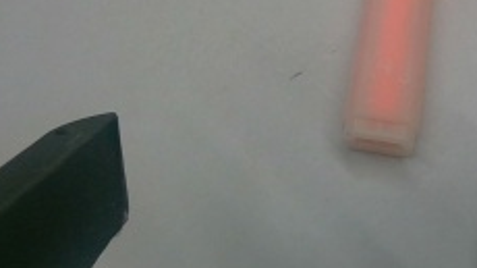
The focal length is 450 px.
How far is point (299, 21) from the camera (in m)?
0.19
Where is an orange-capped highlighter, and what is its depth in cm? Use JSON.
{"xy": [384, 104], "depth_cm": 15.0}
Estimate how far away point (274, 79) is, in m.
0.18
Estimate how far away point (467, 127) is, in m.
0.16
